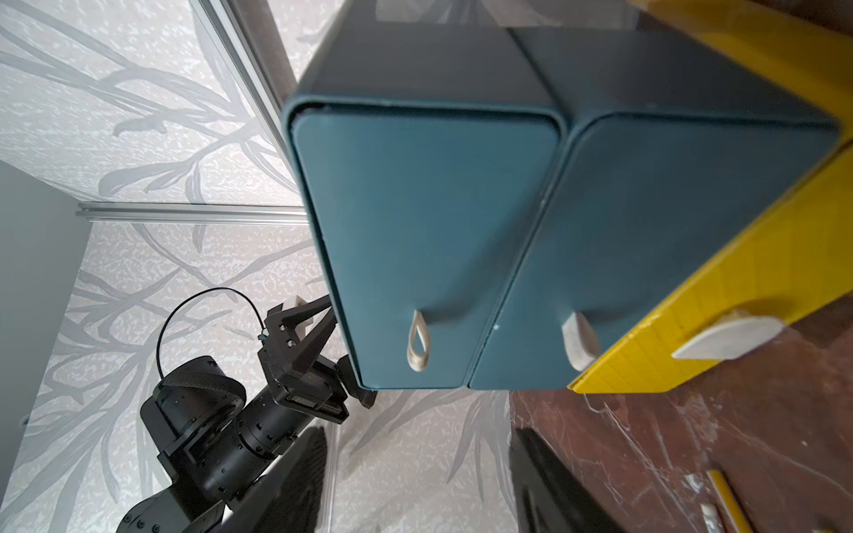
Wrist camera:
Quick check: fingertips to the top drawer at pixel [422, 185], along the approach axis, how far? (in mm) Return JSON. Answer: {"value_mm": 24}
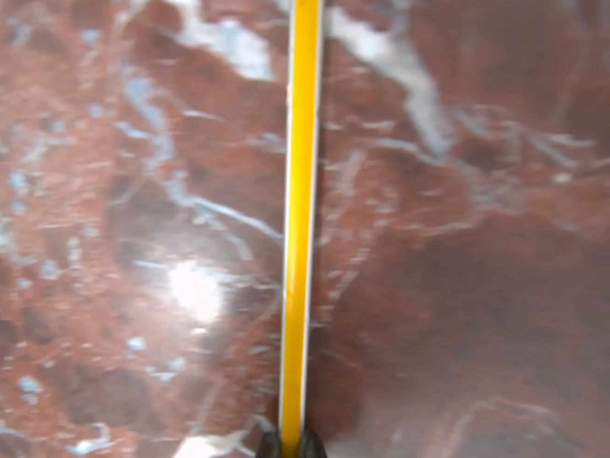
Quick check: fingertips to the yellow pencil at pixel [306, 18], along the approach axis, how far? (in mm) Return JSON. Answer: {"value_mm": 20}
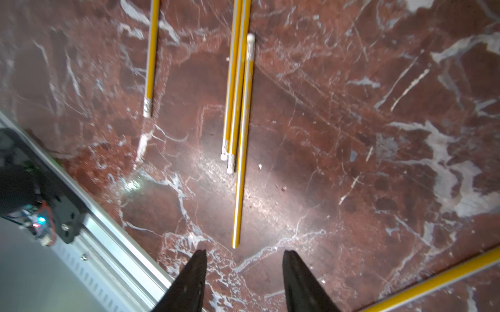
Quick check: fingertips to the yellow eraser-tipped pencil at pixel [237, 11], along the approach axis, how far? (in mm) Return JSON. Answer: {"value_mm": 127}
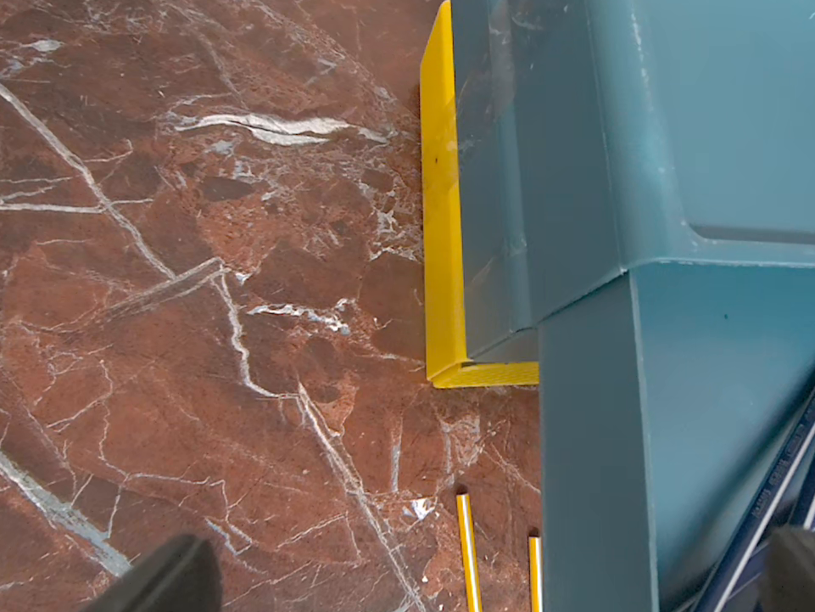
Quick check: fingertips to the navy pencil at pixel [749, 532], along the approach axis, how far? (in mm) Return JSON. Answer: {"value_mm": 74}
